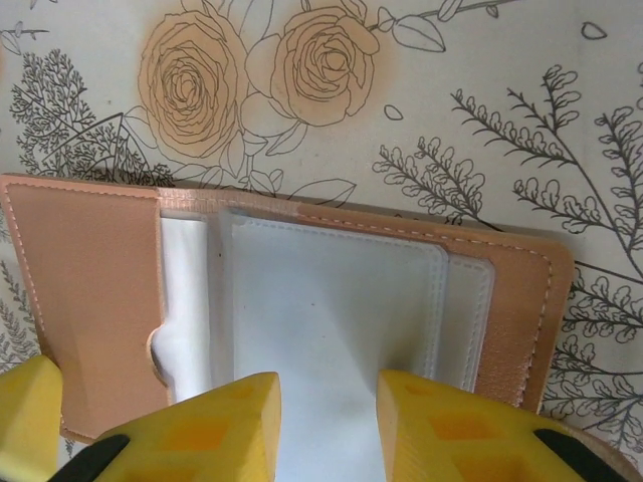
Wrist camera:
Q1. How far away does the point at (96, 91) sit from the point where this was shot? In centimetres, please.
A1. Maybe 12.5 cm.

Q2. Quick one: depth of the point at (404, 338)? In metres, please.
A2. It's roughly 0.094 m from the lens.

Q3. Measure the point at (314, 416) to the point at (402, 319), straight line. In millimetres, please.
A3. Roughly 41 mm.

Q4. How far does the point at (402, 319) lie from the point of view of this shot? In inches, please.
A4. Close to 3.7 in.

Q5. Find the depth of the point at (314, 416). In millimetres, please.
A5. 110 mm or so.

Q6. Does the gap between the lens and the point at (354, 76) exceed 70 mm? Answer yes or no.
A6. Yes.

